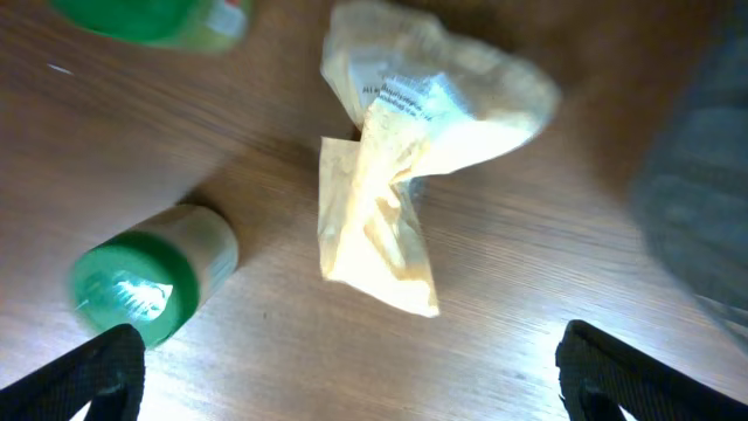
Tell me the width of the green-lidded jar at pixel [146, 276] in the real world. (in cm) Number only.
6.1
